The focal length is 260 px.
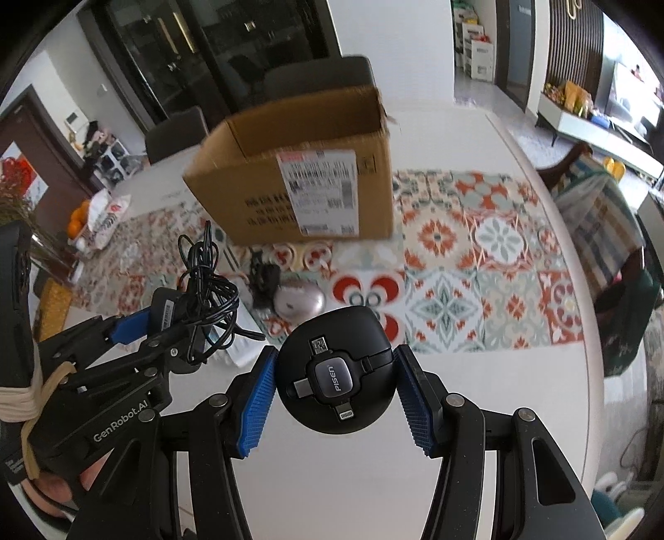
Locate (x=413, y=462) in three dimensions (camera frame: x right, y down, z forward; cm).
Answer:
(7.6, 17.2, 20.0)

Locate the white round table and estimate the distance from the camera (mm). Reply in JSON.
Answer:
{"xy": [353, 478], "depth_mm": 203}

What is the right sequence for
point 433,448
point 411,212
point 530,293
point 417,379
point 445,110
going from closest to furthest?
point 433,448, point 417,379, point 530,293, point 411,212, point 445,110

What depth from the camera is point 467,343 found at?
0.242 m

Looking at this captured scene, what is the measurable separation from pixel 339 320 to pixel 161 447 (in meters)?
0.083

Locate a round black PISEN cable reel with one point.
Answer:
(336, 374)

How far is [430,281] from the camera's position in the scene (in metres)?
0.283

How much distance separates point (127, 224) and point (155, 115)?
5.123 ft

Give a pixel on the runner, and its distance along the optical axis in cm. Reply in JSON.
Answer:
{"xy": [457, 266], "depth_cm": 28.4}

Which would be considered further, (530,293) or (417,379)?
(530,293)

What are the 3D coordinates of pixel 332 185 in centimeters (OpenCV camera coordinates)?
(-0.3, -9.8, 23.7)

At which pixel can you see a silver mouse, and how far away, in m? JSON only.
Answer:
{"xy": [299, 303], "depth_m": 0.271}

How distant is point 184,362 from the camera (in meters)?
0.136

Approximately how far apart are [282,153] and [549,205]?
402 mm

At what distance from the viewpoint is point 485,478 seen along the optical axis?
17.1cm

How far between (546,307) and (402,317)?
18.8cm

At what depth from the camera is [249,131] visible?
12.60 inches

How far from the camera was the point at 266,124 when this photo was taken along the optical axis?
30.9 centimetres

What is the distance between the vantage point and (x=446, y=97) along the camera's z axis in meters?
1.051

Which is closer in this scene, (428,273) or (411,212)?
(428,273)

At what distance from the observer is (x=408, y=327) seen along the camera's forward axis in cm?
26.5
